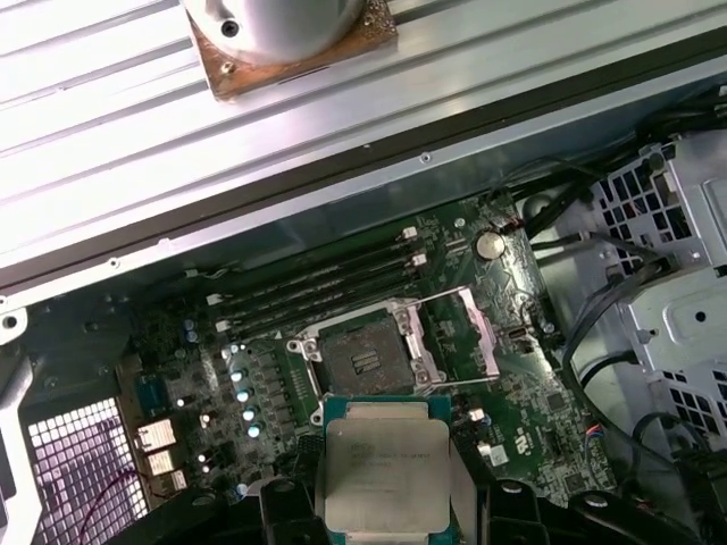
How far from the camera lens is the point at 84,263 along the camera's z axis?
18.8cm

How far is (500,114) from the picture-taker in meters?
0.187

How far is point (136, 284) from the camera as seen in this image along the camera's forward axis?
0.267m

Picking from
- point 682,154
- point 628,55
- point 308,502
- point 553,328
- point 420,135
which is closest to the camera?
point 308,502

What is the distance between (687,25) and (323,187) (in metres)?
0.356

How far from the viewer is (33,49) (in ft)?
1.204

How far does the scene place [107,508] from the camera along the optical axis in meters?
0.254

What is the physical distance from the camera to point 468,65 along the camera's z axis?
36.3 cm

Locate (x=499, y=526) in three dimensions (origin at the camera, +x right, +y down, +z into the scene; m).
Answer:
(0.029, 0.053, 0.095)

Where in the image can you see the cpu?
[386, 466]

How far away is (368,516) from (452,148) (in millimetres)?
144

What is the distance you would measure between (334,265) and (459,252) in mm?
93

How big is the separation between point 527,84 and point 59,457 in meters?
0.403

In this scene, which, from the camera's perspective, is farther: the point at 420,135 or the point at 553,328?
the point at 553,328

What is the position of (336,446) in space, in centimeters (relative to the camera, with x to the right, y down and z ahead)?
(-0.8, 5.8, 15.3)

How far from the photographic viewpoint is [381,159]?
0.188 m

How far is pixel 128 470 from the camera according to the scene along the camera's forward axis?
28.4 cm
